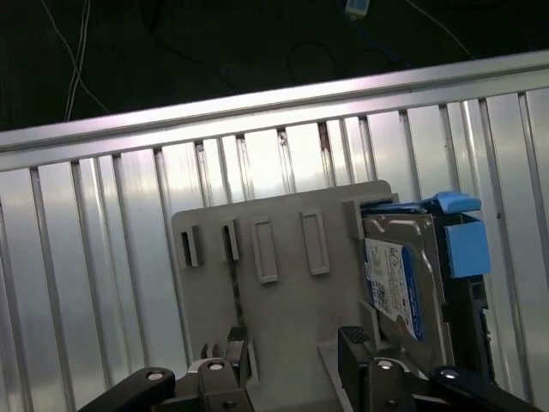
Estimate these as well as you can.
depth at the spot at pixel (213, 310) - 31.4 centimeters
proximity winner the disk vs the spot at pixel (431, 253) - The spot at pixel (431, 253)
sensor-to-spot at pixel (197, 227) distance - 31.0 centimeters
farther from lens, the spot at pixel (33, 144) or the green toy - Not in the image
